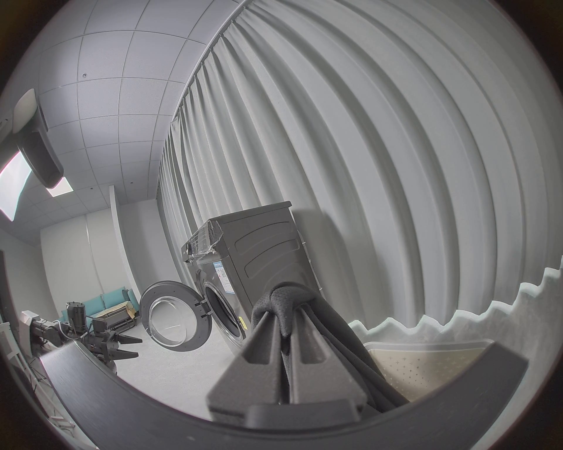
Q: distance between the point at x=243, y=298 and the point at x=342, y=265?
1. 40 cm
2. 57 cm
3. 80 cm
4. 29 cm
2
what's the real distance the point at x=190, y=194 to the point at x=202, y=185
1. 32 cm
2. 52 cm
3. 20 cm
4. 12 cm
1
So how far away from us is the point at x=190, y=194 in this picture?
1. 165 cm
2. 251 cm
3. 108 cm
1
